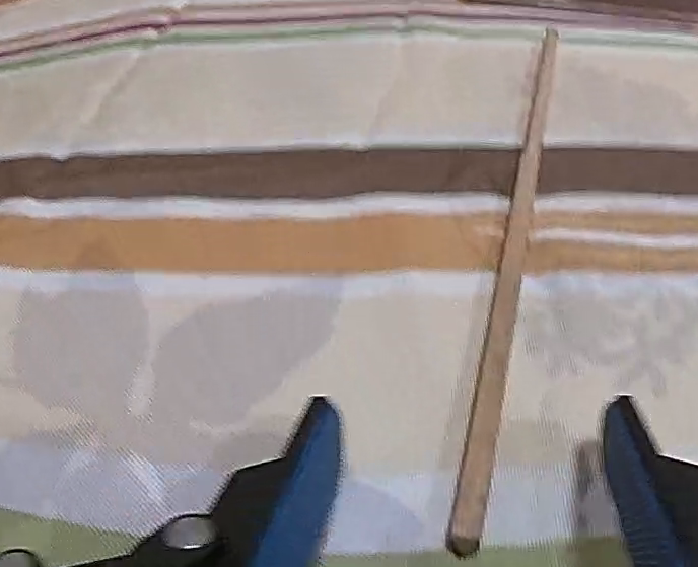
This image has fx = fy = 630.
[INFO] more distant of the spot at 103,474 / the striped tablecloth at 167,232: the striped tablecloth at 167,232
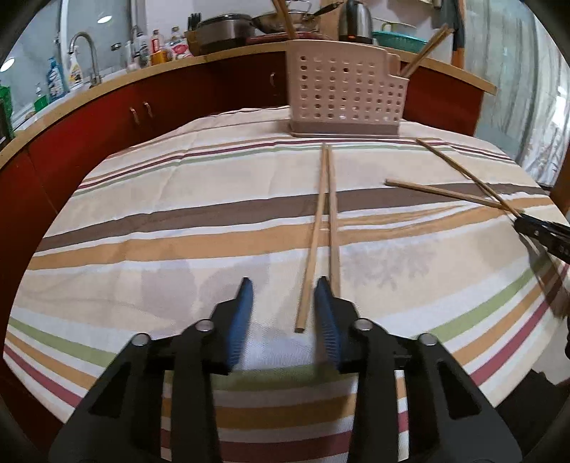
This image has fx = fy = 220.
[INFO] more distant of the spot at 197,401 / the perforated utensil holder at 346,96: the perforated utensil holder at 346,96
